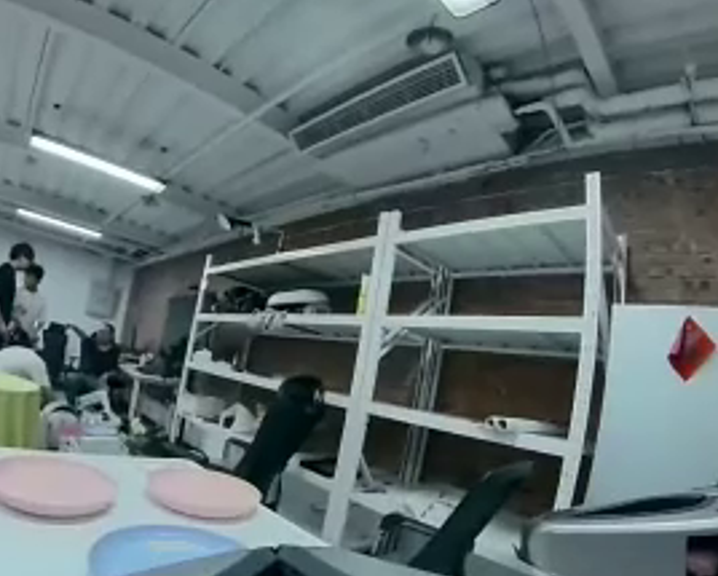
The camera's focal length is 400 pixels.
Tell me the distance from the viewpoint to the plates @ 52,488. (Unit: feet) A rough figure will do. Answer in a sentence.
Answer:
It's roughly 2 feet from the lens.
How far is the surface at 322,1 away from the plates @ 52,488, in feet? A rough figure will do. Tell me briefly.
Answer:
Approximately 8 feet.
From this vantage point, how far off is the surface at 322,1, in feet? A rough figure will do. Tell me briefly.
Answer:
6 feet.
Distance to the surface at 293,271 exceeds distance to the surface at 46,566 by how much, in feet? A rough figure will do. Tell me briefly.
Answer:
Around 9 feet deeper.
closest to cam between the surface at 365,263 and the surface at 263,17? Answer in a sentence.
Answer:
The surface at 263,17 is in front.
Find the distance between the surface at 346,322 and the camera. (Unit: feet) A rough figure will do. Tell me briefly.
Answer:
Somewhere near 7 feet.
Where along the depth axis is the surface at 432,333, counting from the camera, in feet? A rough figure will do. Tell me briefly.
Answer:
7 feet from the camera.
